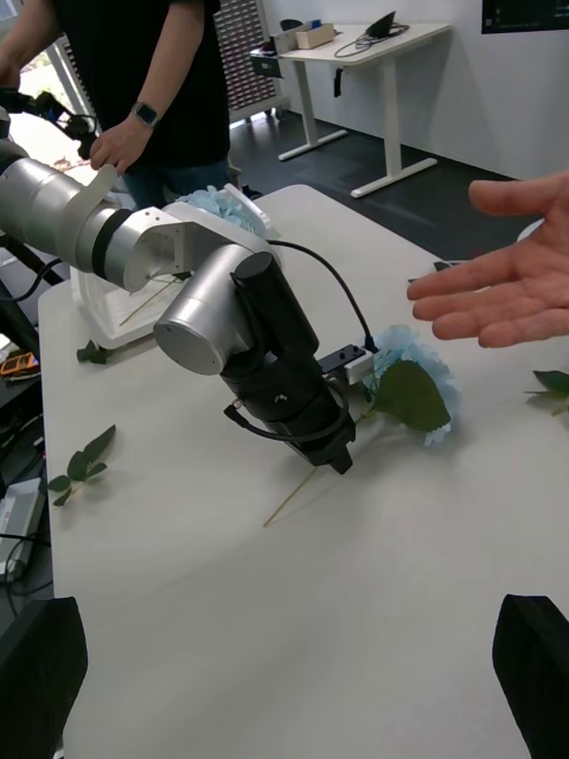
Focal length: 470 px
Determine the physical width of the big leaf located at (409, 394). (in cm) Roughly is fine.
9 cm
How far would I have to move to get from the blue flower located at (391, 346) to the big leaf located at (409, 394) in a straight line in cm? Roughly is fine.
7 cm
